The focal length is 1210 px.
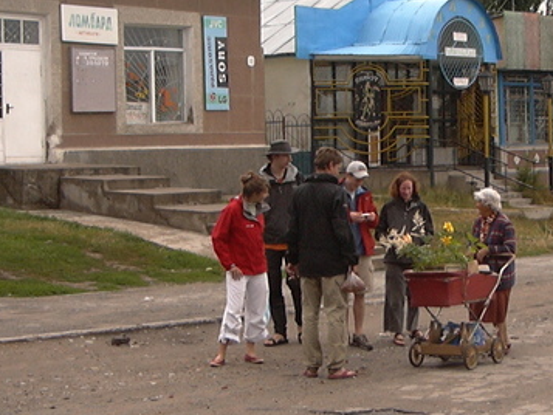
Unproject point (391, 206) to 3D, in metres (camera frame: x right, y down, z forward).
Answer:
(1.08, -0.01, 11.35)

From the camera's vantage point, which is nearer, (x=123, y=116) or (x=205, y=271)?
(x=205, y=271)

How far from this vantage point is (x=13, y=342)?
39.2ft

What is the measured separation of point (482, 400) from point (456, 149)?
23.3 m

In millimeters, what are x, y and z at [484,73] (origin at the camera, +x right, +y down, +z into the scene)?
(5544, -3590, 32098)

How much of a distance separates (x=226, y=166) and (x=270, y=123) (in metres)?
6.91

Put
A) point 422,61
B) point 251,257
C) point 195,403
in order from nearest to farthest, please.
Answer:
point 195,403 → point 251,257 → point 422,61

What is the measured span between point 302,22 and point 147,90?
7.77m

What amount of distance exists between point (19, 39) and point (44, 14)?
0.62m

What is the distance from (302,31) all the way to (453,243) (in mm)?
20204

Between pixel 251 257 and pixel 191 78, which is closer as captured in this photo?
pixel 251 257

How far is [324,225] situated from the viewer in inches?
400

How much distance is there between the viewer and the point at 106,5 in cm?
2250

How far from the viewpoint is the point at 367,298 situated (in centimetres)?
1588

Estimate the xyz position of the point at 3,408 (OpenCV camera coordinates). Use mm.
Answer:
(-2040, 1510, 9303)

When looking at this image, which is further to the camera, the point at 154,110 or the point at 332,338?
the point at 154,110

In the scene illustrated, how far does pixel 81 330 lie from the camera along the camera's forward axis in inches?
494

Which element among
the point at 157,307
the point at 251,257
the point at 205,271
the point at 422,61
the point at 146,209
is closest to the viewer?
the point at 251,257

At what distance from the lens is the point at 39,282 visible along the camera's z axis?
15.6m

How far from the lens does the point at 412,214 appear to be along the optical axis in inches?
447

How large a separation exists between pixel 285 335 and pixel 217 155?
1200cm

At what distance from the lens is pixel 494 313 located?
36.0ft

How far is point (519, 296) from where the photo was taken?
52.0 feet
